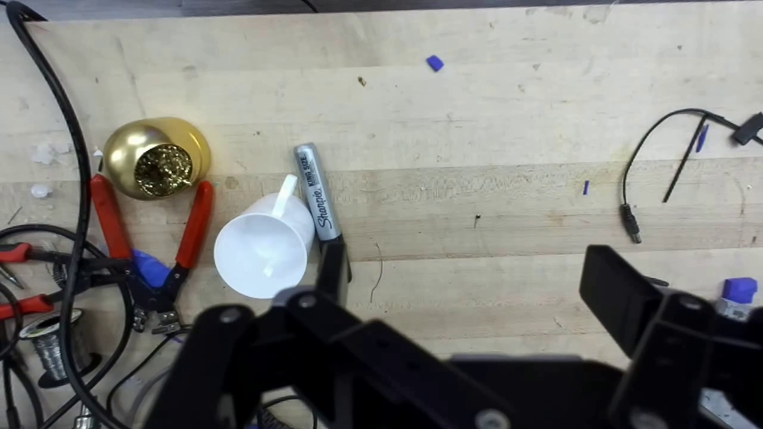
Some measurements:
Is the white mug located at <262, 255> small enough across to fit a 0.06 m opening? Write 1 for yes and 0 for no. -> 0
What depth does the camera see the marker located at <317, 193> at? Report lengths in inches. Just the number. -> 15.5
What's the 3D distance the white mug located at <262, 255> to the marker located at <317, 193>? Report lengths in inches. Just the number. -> 3.1
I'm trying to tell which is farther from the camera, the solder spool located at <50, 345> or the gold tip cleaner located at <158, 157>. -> solder spool
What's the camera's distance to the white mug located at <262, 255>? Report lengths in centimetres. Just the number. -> 34.4
